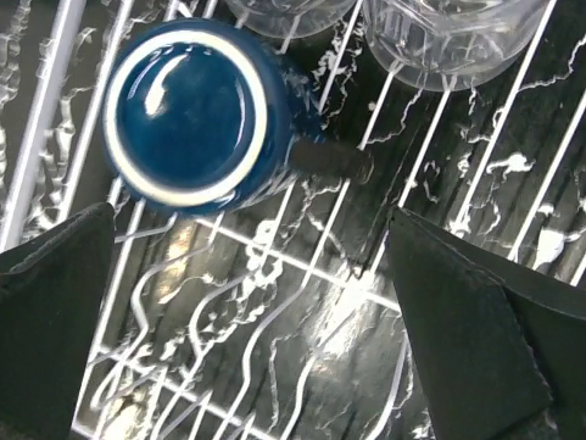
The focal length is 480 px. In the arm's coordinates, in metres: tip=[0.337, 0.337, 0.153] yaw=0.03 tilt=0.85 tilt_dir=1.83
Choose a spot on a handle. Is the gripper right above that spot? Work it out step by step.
Handle: pixel (329, 157)
Going straight down, the gripper lands at: (310, 178)
Error right in the picture ≈ 0.020 m
Error up in the picture ≈ 0.016 m
Picture right, in the arm's axes = (cos(yaw), sin(yaw)) = (cos(0.03), sin(0.03)) = (1.000, 0.030)
Picture up, in the arm's axes = (-sin(yaw), cos(yaw)) = (-0.030, 1.000)
Move = error right · picture right + error up · picture up = 0.020 · (1.000, 0.030) + 0.016 · (-0.030, 1.000) = (0.020, 0.017) m
New position = tip + move = (0.337, 0.337) + (0.020, 0.017) = (0.357, 0.354) m
Length of the move = √(0.020² + 0.017²) = 0.026 m
Lined up (within 0.02 m)? 0.026 ≥ 0.02, so no
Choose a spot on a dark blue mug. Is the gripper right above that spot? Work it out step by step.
Dark blue mug: pixel (211, 118)
Going straight down, the gripper lands at: (310, 178)
Error right in the picture ≈ -0.025 m
Error up in the picture ≈ 0.033 m
Picture right, in the arm's axes = (cos(yaw), sin(yaw)) = (cos(0.03), sin(0.03)) = (1.000, 0.030)
Picture up, in the arm's axes = (-sin(yaw), cos(yaw)) = (-0.030, 1.000)
Move = error right · picture right + error up · picture up = -0.025 · (1.000, 0.030) + 0.033 · (-0.030, 1.000) = (-0.026, 0.032) m
New position = tip + move = (0.337, 0.337) + (-0.026, 0.032) = (0.311, 0.369) m
Length of the move = √((-0.026)² + 0.032²) = 0.041 m
Lined up (within 0.02 m)? 0.041 ≥ 0.02, so no
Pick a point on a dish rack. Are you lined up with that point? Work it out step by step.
Dish rack: pixel (243, 332)
Going straight down, the gripper lands at: (310, 178)
Error right in the picture ≈ -0.044 m
Error up in the picture ≈ -0.101 m
Picture right, in the arm's axes = (cos(yaw), sin(yaw)) = (cos(0.03), sin(0.03)) = (1.000, 0.030)
Picture up, in the arm's axes = (-sin(yaw), cos(yaw)) = (-0.030, 1.000)
Move = error right · picture right + error up · picture up = -0.044 · (1.000, 0.030) + (-0.101) · (-0.030, 1.000) = (-0.041, -0.102) m
New position = tip + move = (0.337, 0.337) + (-0.041, -0.102) = (0.296, 0.235) m
Length of the move = √((-0.041)² + (-0.102)²) = 0.110 m
Lined up (within 0.02 m)? 0.110 ≥ 0.02, so no
